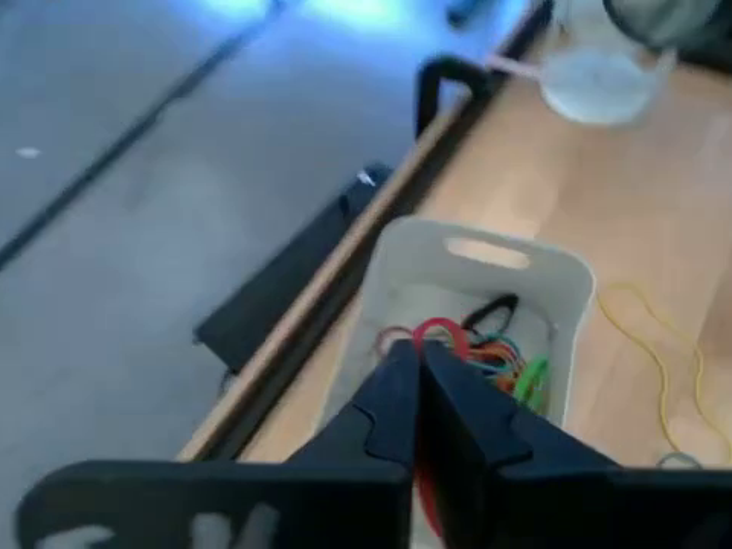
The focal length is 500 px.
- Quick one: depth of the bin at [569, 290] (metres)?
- approximately 0.338 metres
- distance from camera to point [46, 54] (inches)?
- approximately 73.4 inches
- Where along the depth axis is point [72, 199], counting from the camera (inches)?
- approximately 58.9 inches
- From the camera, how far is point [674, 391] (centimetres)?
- approximately 34.7 centimetres
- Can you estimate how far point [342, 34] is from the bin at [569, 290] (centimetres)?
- approximately 172.1 centimetres
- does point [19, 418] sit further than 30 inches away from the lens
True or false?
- true
